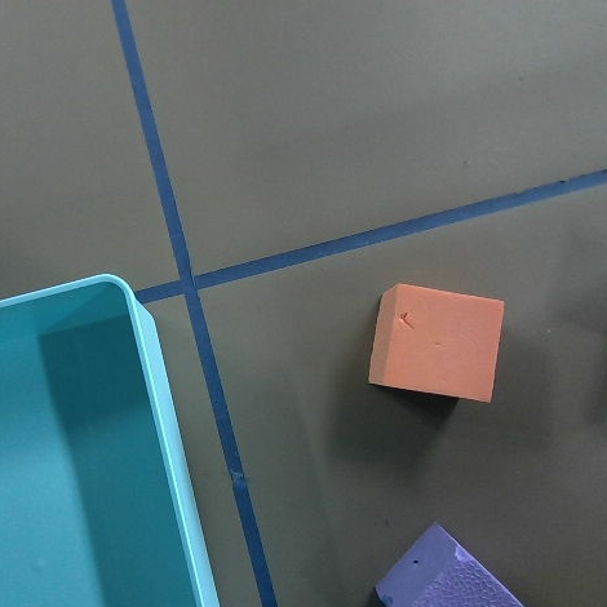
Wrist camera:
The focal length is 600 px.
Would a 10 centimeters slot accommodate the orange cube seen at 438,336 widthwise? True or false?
True
